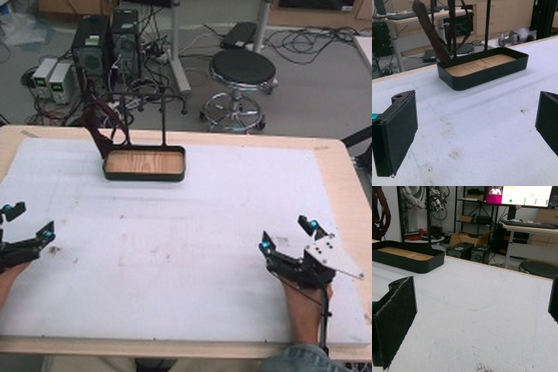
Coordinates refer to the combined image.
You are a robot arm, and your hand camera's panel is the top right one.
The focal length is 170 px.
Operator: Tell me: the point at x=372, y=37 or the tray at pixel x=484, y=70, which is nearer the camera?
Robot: The tray at pixel x=484, y=70
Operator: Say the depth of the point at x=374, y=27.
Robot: 240.4cm
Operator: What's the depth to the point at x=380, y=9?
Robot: 152.3cm
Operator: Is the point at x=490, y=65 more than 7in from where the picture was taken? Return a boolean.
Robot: True
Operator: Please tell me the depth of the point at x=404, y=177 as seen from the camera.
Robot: 17.8cm
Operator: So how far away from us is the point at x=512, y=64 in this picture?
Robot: 36.9cm
